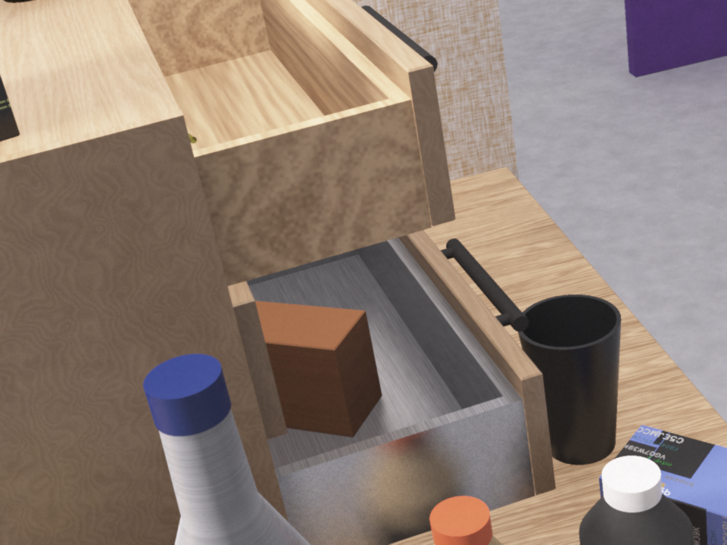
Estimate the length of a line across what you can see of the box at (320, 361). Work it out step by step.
True span: about 8.2 cm
Edges: (310, 306), (335, 434)
Apparent span = sqrt((335 - 310)^2 + (434 - 306)^2) = 130 px
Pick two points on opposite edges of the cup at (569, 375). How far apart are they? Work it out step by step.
True span: about 11.8 cm
Edges: (569, 294), (569, 463)
Apparent span = 463 - 294 = 169 px
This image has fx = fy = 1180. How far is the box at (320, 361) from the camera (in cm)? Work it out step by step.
Depth = focal length * true span / apparent span = 1180 * 8.2 / 130 = 74.4 cm
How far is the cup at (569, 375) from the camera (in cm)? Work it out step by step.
Depth = focal length * true span / apparent span = 1180 * 11.8 / 169 = 82.4 cm
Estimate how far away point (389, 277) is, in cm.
84.6
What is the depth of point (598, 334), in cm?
82.7
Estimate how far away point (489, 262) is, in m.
1.105
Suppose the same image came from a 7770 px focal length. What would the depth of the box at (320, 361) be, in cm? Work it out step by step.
Depth = focal length * true span / apparent span = 7770 * 8.2 / 130 = 490.1 cm
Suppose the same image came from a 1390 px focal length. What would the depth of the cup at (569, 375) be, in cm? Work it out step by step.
Depth = focal length * true span / apparent span = 1390 * 11.8 / 169 = 97.1 cm
